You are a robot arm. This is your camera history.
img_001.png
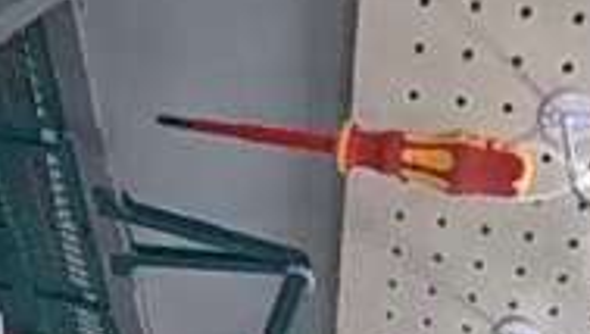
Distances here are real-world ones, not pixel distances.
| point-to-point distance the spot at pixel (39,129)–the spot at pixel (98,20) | 6 inches |
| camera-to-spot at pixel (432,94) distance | 16 inches |
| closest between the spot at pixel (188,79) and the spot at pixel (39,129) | the spot at pixel (39,129) |
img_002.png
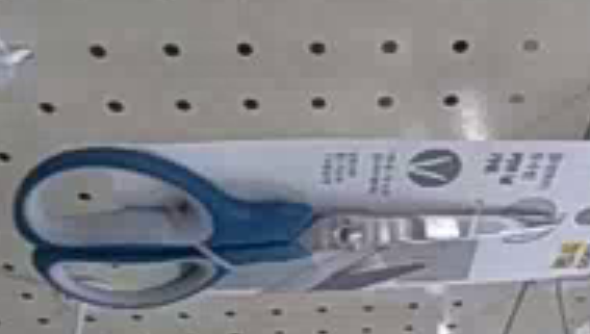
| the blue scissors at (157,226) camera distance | 8 inches |
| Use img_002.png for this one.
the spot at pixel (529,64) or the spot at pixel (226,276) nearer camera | the spot at pixel (226,276) |
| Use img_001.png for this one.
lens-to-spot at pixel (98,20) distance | 20 inches |
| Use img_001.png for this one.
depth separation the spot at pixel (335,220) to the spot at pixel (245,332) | 4 inches |
